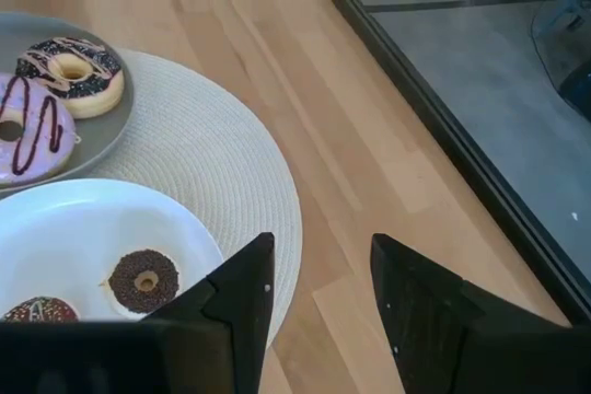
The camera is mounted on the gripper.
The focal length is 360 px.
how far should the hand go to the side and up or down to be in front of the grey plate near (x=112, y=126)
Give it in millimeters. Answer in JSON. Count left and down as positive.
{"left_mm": 170, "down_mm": -2}
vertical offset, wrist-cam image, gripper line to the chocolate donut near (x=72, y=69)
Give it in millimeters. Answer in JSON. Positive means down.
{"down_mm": -49}
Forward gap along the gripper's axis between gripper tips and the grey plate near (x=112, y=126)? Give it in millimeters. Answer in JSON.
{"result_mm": 217}
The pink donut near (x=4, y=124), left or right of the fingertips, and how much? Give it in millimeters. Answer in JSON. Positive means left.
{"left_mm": 220}
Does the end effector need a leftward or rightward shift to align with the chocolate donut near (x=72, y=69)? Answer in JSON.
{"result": "left"}
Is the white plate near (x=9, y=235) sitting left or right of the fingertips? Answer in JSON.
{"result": "left"}
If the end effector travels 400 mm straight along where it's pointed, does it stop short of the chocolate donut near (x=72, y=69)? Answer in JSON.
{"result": false}
